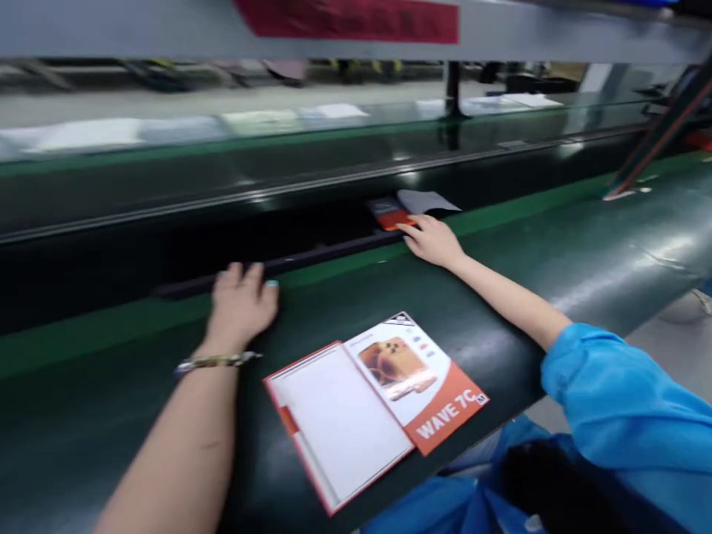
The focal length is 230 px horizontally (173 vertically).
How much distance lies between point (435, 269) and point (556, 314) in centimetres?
23.4

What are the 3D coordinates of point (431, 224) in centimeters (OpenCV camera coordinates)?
(13.3, -11.0, 43.5)

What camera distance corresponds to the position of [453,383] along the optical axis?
260 millimetres

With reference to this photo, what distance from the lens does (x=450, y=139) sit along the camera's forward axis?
1042mm

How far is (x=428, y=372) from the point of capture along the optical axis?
0.276 m

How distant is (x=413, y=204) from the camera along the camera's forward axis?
56.3 centimetres

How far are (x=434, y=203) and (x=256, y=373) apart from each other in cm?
52.4

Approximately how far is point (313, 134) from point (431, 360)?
1.250m

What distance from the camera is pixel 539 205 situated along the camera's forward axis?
470 millimetres

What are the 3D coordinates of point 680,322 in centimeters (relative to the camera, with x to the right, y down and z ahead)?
(164.0, 42.2, 64.1)

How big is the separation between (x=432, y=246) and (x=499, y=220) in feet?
0.701

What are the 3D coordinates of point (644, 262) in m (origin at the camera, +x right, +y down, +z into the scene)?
(0.573, -0.013, 0.286)

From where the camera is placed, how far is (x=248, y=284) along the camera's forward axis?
0.492 m

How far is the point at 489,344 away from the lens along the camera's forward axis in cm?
30.7

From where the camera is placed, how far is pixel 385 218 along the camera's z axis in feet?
1.839

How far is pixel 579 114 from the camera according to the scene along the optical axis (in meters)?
2.653
